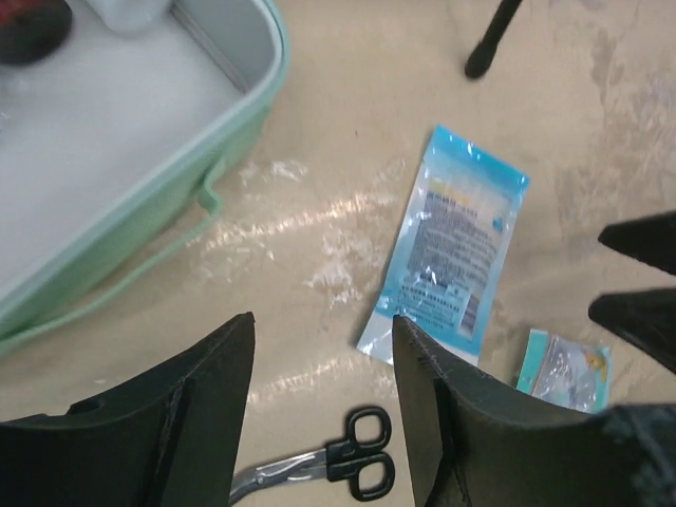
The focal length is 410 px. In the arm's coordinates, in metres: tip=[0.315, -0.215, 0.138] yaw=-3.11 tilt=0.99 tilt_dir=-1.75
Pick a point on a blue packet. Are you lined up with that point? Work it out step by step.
Blue packet: pixel (466, 201)
Going straight down, the gripper lands at: (270, 316)
Error right in the picture ≈ 0.143 m
Error up in the picture ≈ 0.085 m
Picture right, in the arm's axes = (cos(yaw), sin(yaw)) = (cos(-3.11), sin(-3.11)) = (-1.000, -0.032)
Picture up, in the arm's axes = (-sin(yaw), cos(yaw)) = (0.032, -1.000)
Move = error right · picture right + error up · picture up = 0.143 · (-1.000, -0.032) + 0.085 · (0.032, -1.000) = (-0.140, -0.090) m
New position = tip + move = (0.315, -0.215) + (-0.140, -0.090) = (0.175, -0.305) m
Distance to move = √((-0.140)² + (-0.090)²) = 0.166 m
Lined up (within 0.02 m)? 0.166 ≥ 0.02, so no
